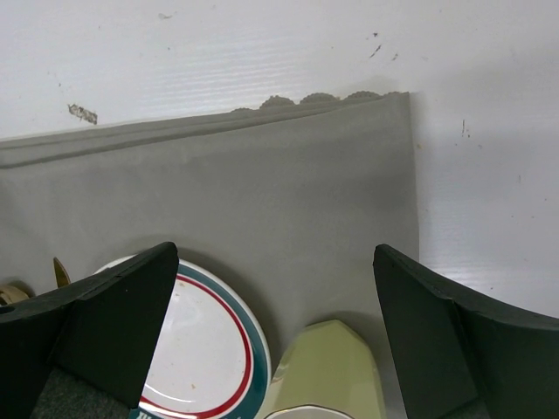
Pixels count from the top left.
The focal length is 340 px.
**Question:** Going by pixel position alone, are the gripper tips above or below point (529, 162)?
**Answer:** below

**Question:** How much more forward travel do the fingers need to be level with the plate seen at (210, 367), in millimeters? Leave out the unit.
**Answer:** 11

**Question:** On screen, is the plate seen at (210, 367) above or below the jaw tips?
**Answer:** below

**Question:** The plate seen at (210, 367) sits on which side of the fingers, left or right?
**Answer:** left

